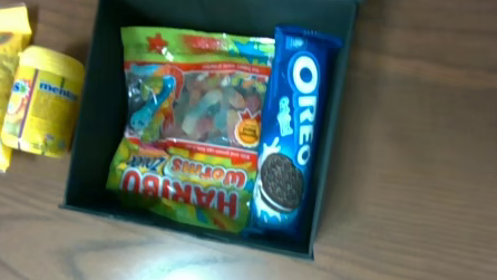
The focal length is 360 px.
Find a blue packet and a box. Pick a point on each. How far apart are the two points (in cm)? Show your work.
Blue packet: pixel (305, 48), depth ≈ 28.9 cm
Box: pixel (249, 16), depth ≈ 28.6 cm
Offset in the image plane ≈ 5.2 cm
Depth offset = 28.9 - 28.6 = 0.3 cm
Distance = sqrt(offset in the image plane^2 + depth offset^2) = sqrt(5.2^2 + 0.3^2) = 5.2 cm
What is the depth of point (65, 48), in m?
0.370
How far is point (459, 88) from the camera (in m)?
0.303
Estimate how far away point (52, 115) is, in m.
0.321
